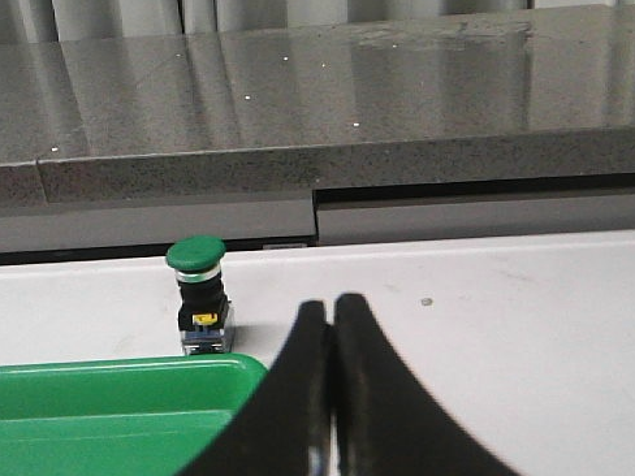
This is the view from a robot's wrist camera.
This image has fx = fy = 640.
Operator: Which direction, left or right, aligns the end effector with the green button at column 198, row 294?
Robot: Left.
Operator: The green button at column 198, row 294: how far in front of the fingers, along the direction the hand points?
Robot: ~0.260 meters.
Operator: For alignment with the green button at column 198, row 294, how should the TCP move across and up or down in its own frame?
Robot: 0.087 meters to the left, then 0.149 meters down.
